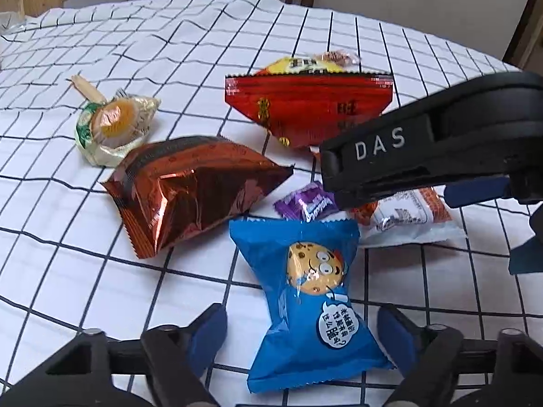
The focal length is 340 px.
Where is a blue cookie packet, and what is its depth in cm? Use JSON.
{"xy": [317, 339], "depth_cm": 13.5}
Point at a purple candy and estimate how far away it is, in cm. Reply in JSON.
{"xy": [309, 202], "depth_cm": 20.8}
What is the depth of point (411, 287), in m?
0.19
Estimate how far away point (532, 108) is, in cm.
6.8
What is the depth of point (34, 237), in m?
0.17
